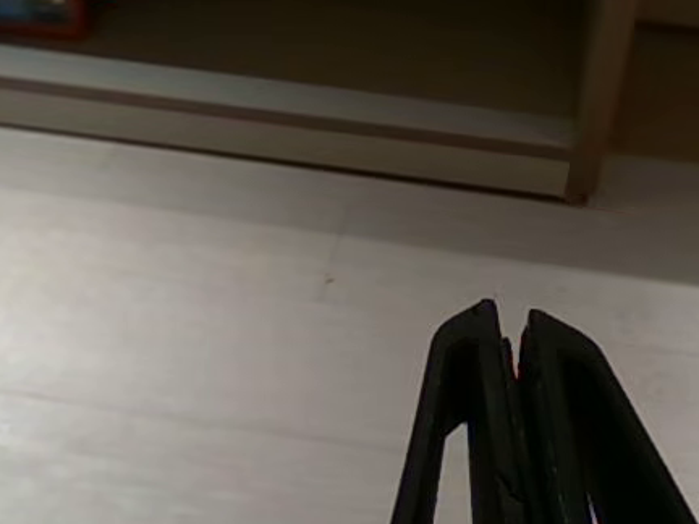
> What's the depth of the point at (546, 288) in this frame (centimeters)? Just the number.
115.1
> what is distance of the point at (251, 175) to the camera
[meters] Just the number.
1.315
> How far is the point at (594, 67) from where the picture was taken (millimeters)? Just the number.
1189
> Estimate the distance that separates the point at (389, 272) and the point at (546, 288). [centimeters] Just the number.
17.5
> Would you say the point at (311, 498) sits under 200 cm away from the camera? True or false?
True.
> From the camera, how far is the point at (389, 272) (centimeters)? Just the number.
117.4
